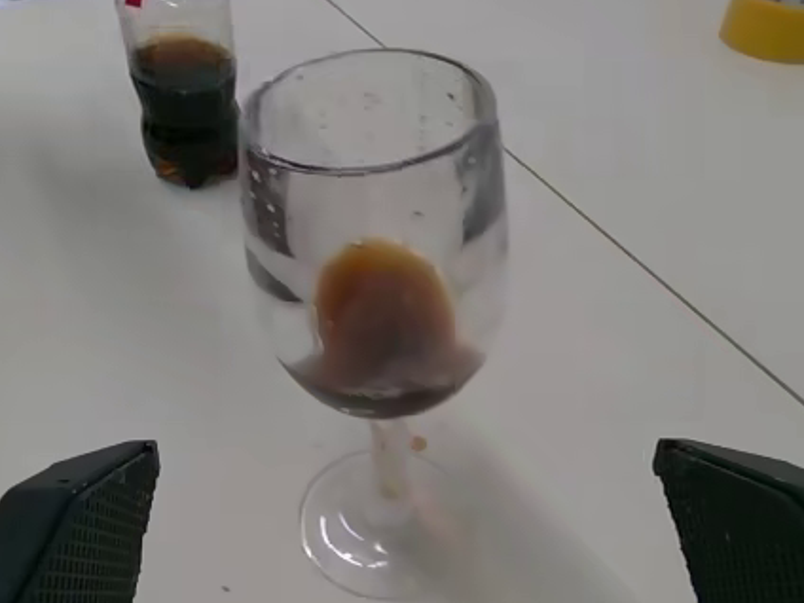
If a spotlight sweeping sideways lit the yellow tape roll first and then the dark brown drink, which way was it moving, left or right?
Answer: left
If a caption for this image read 'the yellow tape roll is on the left, the dark brown drink is on the right', would the caption contain an error?
Answer: yes
Sorting the image centre and the bottle at pixel (175, 8) by x ascending, which comes first, the centre or the object?
Answer: the object
